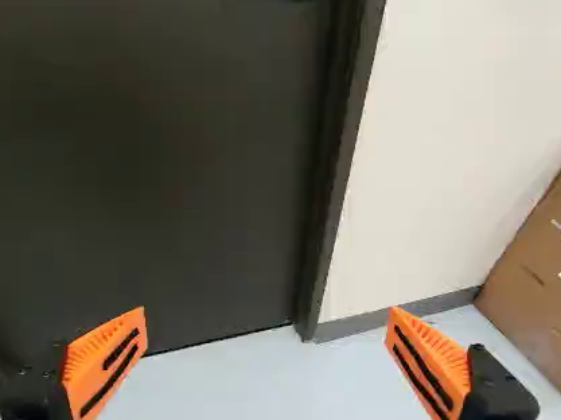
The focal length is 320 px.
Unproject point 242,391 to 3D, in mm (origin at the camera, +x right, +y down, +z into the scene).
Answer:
(-117, 561, 934)

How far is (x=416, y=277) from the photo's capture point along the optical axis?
1010 mm

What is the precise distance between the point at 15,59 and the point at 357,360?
1.135m

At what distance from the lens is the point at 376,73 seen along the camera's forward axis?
0.616m

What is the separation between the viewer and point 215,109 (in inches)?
24.61

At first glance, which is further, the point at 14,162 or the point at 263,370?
the point at 263,370

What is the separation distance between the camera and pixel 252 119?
65.8 cm

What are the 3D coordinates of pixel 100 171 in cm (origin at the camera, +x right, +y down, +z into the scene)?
(-35.2, -7.4, 61.1)

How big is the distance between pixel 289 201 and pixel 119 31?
47.5 cm

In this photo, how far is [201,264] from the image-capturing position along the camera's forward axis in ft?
2.688

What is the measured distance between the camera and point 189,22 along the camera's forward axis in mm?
540

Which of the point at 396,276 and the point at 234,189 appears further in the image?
the point at 396,276

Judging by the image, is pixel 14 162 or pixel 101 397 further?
pixel 14 162

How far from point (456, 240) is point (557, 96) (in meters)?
0.410

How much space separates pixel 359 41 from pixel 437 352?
548 millimetres

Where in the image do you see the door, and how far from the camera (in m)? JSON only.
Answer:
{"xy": [88, 109], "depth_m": 0.551}

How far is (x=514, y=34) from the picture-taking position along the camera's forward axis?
25.81 inches

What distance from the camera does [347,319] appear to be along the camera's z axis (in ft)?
3.433
